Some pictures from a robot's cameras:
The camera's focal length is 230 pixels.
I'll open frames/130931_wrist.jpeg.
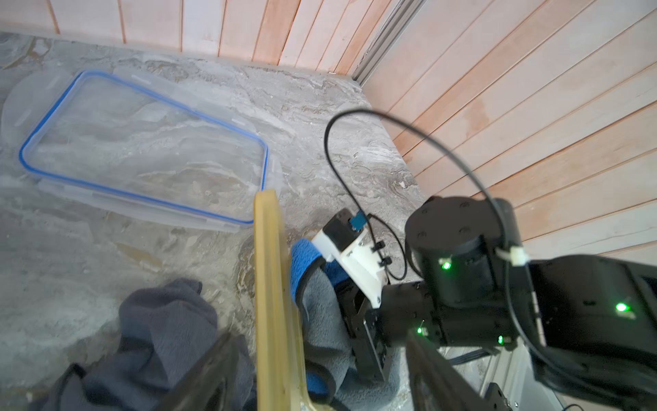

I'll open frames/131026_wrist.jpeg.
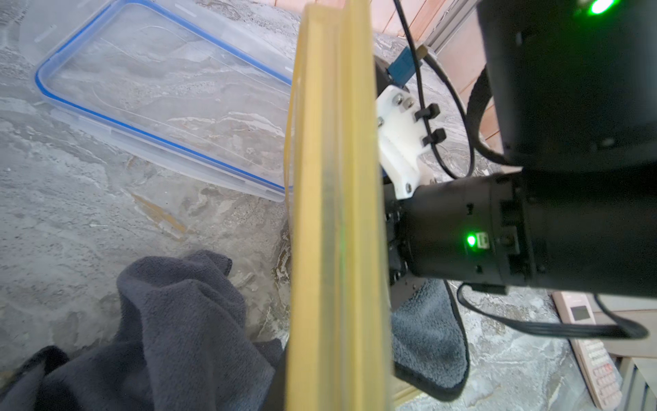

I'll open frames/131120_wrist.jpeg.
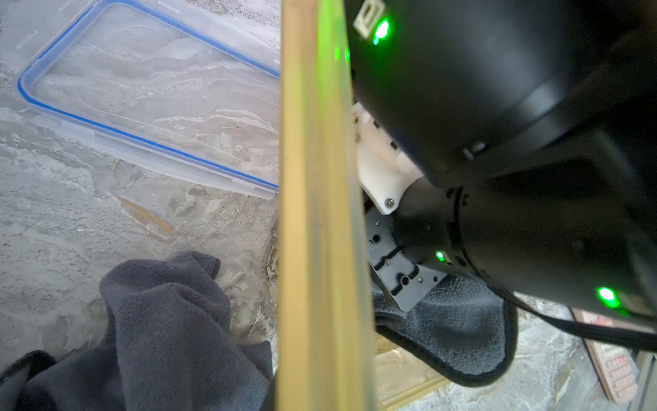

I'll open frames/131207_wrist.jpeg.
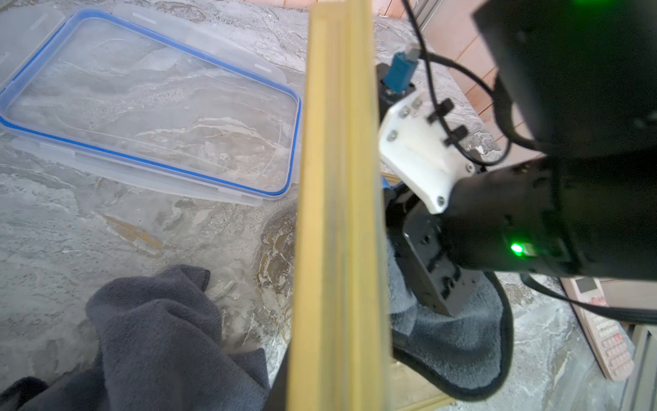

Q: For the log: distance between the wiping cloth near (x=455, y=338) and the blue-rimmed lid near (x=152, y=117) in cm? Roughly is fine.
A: 30
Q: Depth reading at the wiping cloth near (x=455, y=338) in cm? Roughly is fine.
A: 13
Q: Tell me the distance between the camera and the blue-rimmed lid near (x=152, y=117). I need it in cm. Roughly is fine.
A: 22
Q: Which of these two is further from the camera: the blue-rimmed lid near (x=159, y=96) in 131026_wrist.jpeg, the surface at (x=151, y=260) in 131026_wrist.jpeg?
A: blue-rimmed lid near (x=159, y=96) in 131026_wrist.jpeg
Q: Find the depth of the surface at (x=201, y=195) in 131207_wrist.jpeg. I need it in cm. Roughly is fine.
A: 21
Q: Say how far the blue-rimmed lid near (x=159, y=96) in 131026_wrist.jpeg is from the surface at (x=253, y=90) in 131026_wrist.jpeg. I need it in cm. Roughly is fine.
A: 9
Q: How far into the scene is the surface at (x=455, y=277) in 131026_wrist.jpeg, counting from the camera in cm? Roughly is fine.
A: 12
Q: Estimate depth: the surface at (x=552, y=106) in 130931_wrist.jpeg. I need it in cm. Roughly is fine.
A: 45
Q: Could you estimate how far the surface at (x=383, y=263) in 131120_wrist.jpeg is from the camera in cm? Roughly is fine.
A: 14
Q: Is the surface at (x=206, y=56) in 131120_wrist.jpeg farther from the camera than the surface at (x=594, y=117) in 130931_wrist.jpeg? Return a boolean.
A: false
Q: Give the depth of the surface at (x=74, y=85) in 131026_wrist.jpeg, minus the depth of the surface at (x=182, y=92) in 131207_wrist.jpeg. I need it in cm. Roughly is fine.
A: -5
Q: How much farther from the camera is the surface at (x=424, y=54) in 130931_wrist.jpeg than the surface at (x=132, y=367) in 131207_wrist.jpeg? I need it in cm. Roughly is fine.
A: 46
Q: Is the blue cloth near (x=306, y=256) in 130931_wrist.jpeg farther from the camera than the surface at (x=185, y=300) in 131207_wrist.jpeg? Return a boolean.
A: true
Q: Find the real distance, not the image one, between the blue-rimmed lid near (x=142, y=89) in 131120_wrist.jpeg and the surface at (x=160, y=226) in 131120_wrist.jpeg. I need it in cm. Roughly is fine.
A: 13
